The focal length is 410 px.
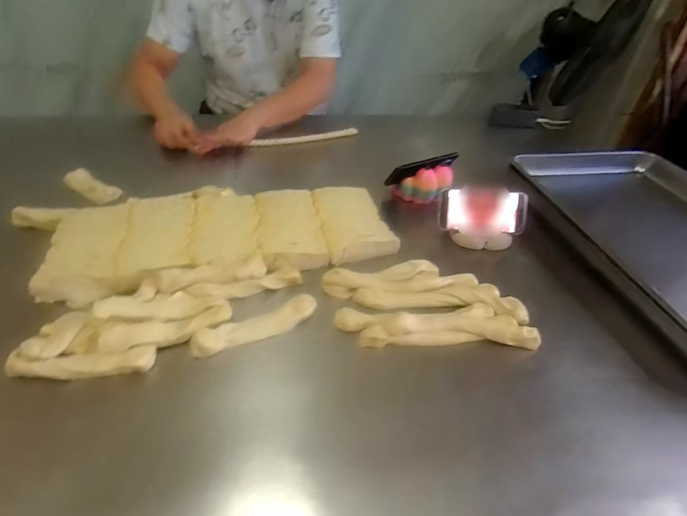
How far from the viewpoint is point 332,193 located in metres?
0.782

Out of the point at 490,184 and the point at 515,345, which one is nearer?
the point at 515,345

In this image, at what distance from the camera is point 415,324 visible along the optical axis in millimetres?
552

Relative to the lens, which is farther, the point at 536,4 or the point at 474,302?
the point at 536,4

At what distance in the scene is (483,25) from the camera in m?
1.708

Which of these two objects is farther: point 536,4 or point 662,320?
point 536,4

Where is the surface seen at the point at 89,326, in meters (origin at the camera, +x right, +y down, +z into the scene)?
(-0.318, 0.086, 0.512)

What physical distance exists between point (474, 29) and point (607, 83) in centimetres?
57.6

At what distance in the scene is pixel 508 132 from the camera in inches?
51.21

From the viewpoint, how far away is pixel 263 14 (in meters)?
1.117

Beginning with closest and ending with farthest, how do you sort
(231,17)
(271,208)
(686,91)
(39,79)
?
(271,208)
(231,17)
(39,79)
(686,91)

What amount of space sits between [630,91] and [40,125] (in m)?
2.041

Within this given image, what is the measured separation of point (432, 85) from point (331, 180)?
0.717m

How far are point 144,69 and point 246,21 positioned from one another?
30.4cm

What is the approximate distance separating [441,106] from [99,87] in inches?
53.94

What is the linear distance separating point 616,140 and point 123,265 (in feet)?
6.178

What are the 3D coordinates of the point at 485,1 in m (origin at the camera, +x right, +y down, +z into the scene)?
(0.580, -1.045, 1.672)

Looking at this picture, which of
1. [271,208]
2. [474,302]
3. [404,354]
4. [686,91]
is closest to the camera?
[404,354]

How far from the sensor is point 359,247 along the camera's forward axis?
685 mm

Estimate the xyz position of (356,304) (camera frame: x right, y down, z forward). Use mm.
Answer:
(20, 70, 615)

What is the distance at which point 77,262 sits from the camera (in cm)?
60.4

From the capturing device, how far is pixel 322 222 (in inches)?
28.12

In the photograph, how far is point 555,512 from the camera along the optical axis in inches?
15.92
